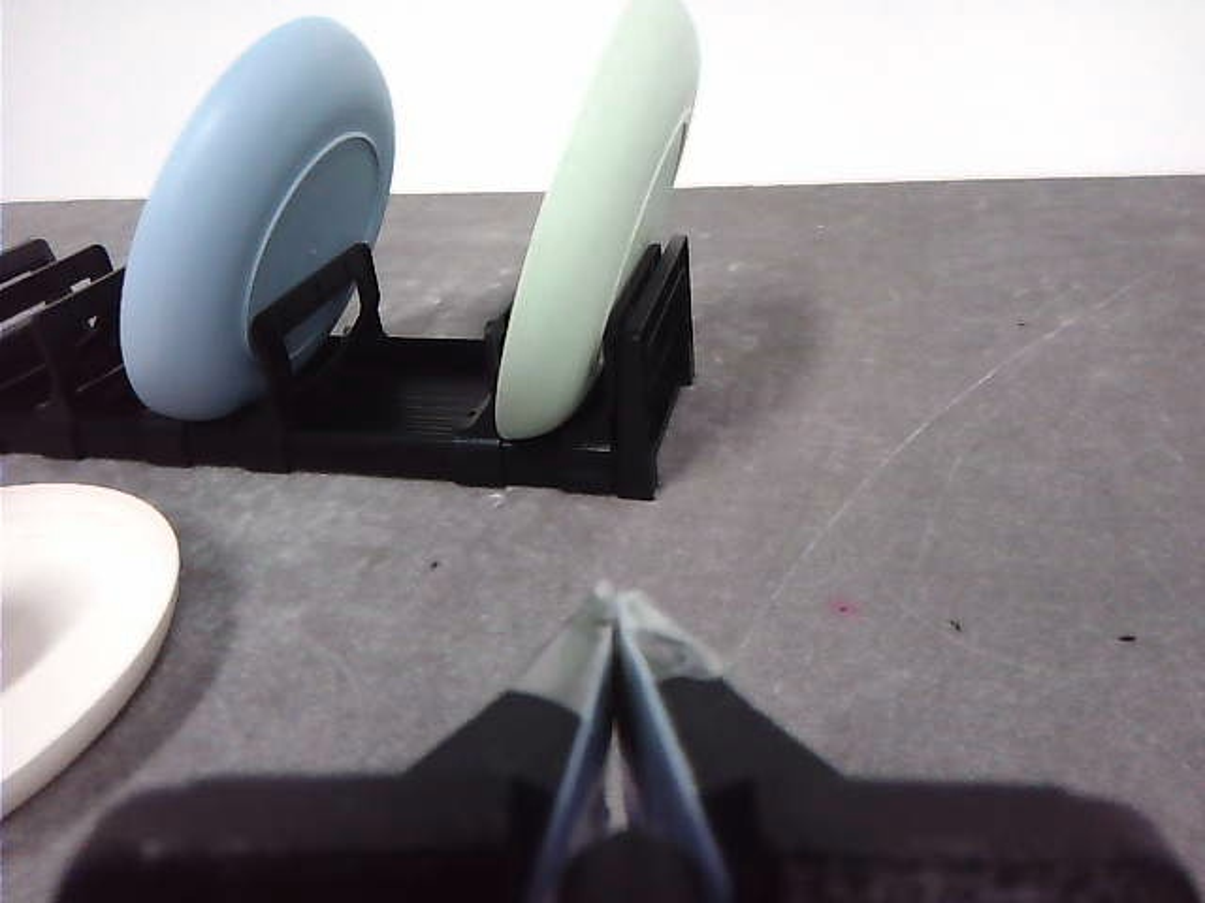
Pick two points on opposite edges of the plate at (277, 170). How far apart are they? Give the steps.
True size ≈ 18.0 cm
Opposite edges: (132, 381), (372, 57)
Size in the image = sqrt((372 - 132)^2 + (381 - 57)^2) = 403 px
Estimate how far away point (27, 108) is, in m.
0.884
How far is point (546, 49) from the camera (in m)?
0.735
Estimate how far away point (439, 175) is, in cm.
81.5
